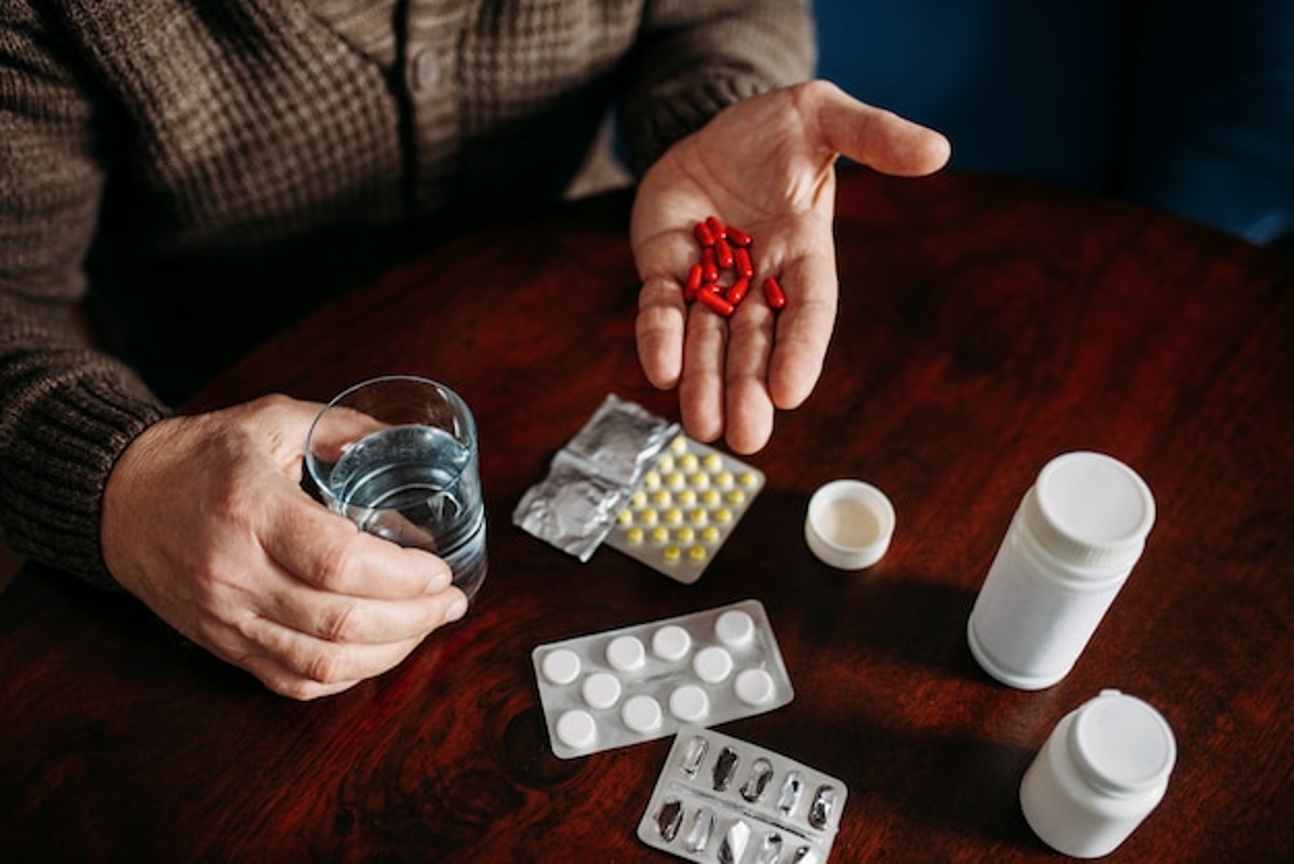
1. Now determine: the small white pill bottle near 1059,569 or the glass of water near 406,470, which is farther from the camera?
a. the glass of water b. the small white pill bottle
a. the glass of water
2. Does the spot at pixel 693,180 or the blister pack of capsule near 660,679 sit farther from the camera?
a. the spot at pixel 693,180 b. the blister pack of capsule near 660,679
a. the spot at pixel 693,180
3. Say the depth of the blister pack of yellow pill near 685,509.
a. 1848 mm b. 1129 mm c. 690 mm
c. 690 mm
4. How far does the spot at pixel 610,474 lie from the point of view of this shot?
a. 1229 mm b. 701 mm c. 228 mm d. 400 mm
b. 701 mm
5. What distance is there between the small white pill bottle near 1059,569 and the blister pack of capsule near 660,679?
a. 295 mm b. 91 mm c. 164 mm
c. 164 mm
6. The spot at pixel 792,623 is how far from the blister pack of yellow pill near 685,509?
a. 38 mm b. 10 mm c. 73 mm d. 19 mm
c. 73 mm
